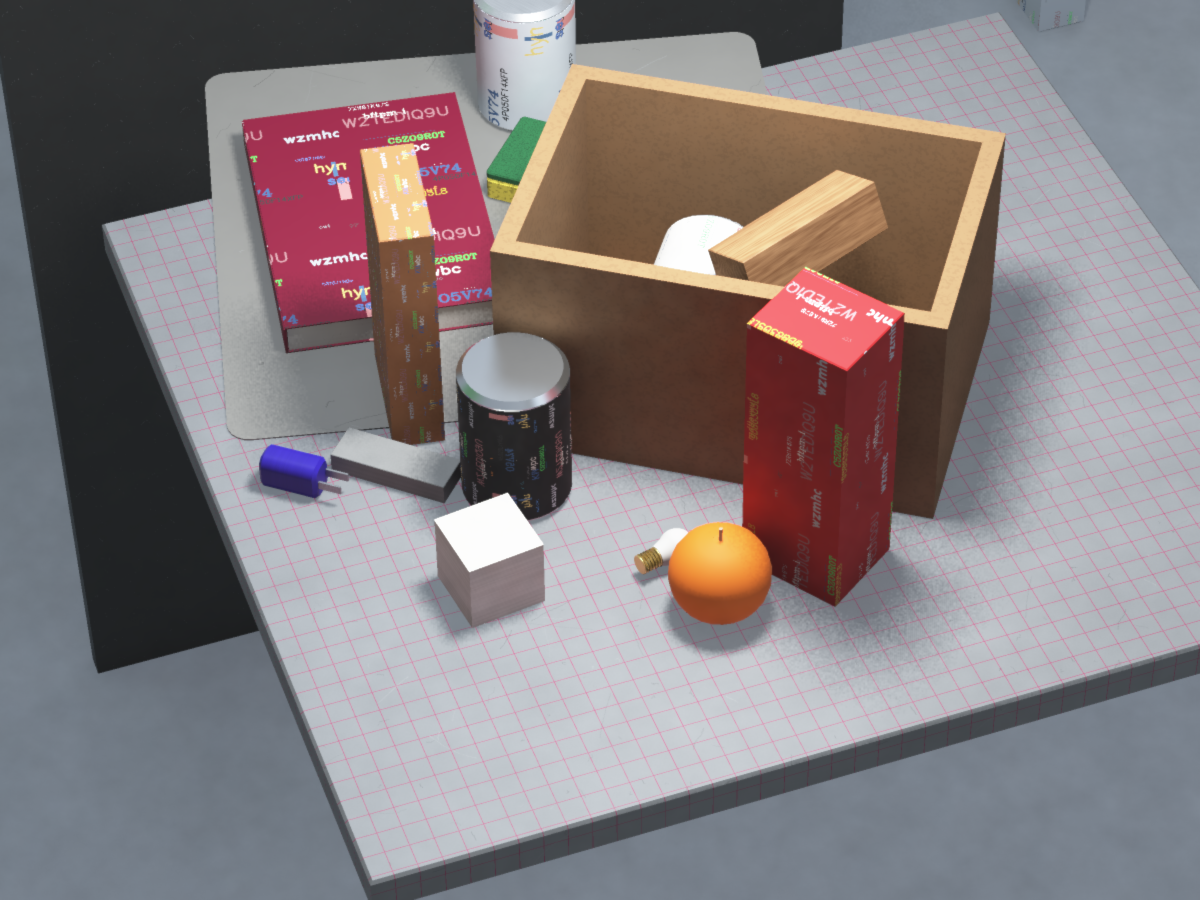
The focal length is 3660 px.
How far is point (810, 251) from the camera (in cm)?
241.2
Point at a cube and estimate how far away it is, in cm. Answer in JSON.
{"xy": [490, 560], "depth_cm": 232.9}
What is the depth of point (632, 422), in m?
2.436
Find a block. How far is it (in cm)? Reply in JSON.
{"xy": [396, 465], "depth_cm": 244.4}
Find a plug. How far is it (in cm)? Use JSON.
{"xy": [297, 472], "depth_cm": 242.8}
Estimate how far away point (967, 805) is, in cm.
329.6
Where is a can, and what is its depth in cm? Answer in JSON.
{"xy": [515, 422], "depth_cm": 235.8}
